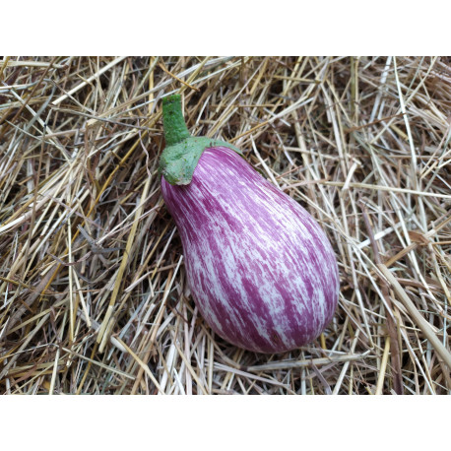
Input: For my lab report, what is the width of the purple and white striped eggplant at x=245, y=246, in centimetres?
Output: 8.2 centimetres.
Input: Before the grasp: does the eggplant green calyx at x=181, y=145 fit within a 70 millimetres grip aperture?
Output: Yes.
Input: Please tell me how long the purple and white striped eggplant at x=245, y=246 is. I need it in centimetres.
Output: 16.7 centimetres.
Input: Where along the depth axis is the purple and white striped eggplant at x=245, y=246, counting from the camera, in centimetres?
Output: 33.3 centimetres.
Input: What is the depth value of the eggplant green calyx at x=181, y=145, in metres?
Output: 0.361 metres.
